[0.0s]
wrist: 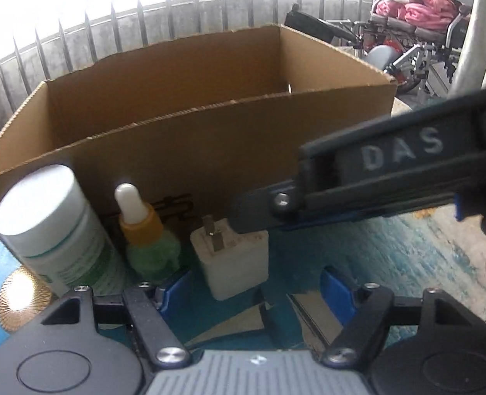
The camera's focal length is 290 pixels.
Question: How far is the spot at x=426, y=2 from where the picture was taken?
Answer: 78.3 cm

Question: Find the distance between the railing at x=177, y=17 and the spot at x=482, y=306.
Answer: 168.7 cm

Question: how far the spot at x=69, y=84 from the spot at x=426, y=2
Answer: 124.8 cm

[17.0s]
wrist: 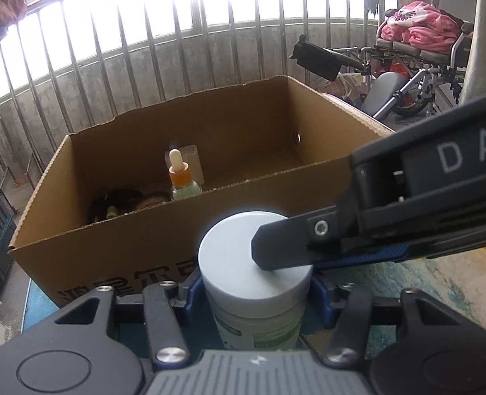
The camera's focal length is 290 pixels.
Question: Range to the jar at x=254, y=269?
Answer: 10.8 cm

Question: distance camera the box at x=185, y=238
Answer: 18.7 cm

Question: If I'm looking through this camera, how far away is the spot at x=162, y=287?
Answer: 10.1 cm

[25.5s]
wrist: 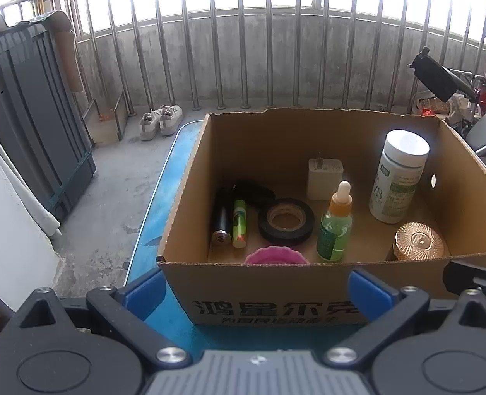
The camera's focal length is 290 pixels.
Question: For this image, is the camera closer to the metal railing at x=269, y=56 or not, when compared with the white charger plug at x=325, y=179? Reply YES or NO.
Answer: NO

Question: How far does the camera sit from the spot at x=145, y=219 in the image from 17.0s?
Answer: 17.1 cm

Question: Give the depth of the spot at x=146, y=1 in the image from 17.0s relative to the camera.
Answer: 128.6 cm

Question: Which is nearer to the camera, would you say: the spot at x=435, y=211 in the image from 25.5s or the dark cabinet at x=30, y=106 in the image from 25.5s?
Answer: the spot at x=435, y=211 in the image from 25.5s

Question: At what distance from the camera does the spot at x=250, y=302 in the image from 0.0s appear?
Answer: 17.1 cm

